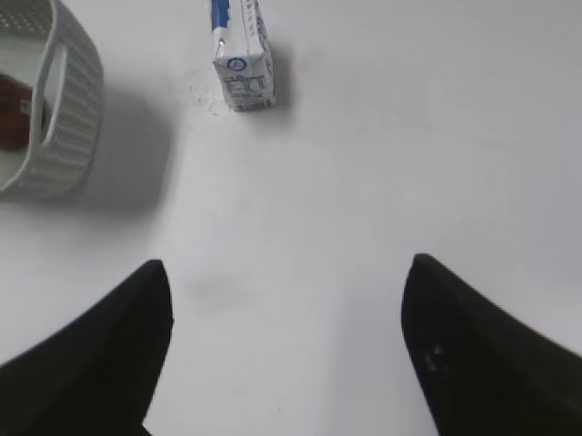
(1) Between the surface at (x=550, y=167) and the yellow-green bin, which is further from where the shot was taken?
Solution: yellow-green bin not visible
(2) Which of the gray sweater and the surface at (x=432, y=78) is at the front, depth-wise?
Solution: can't see any gray sweater
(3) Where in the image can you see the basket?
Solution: (x=55, y=118)
